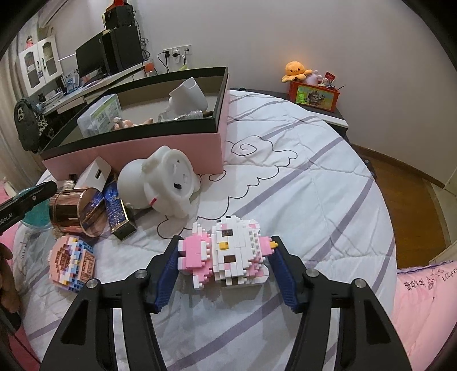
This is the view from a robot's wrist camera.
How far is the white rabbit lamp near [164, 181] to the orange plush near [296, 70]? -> The distance is about 112.8 cm.
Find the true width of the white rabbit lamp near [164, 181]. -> Close to 4.4 cm.
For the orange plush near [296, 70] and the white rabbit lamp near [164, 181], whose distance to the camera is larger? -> Looks like the orange plush.
